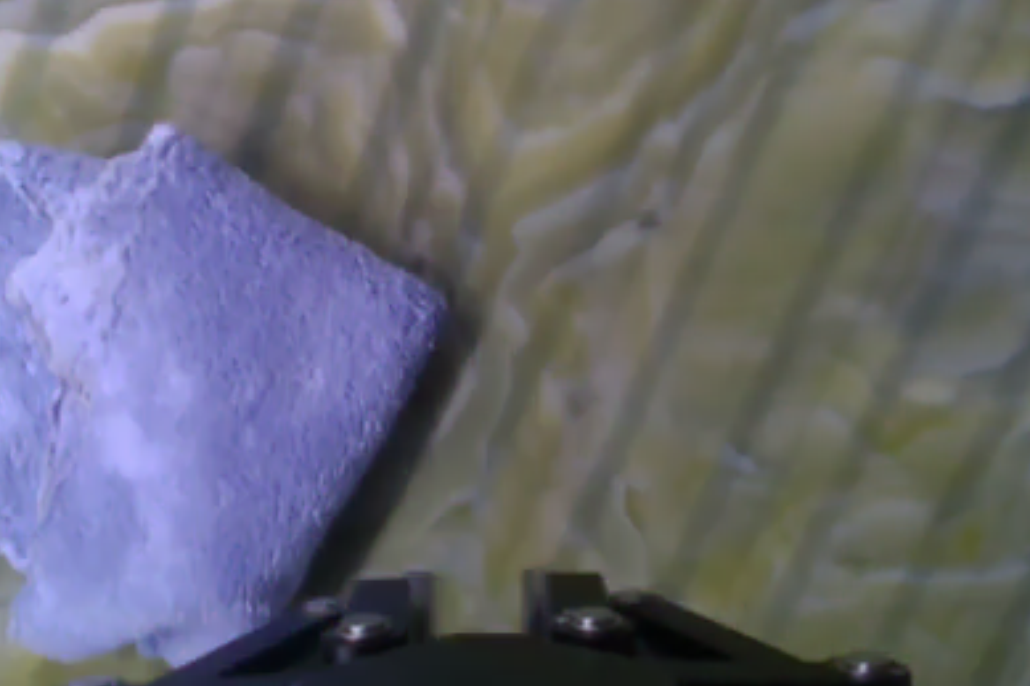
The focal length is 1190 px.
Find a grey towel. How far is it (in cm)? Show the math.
Pixel: (125, 395)
Edges: (21, 568), (257, 185)
Size in pixels = sqrt((257 - 21)^2 + (568 - 185)^2) = 450 px
Physical size ≈ 15.6 cm
Distance from the camera = focal length * physical size / size in pixels = 1190 * 15.6 / 450 = 41.3 cm
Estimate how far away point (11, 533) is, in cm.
40.5
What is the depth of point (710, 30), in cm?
40.7
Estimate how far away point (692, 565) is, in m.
0.44
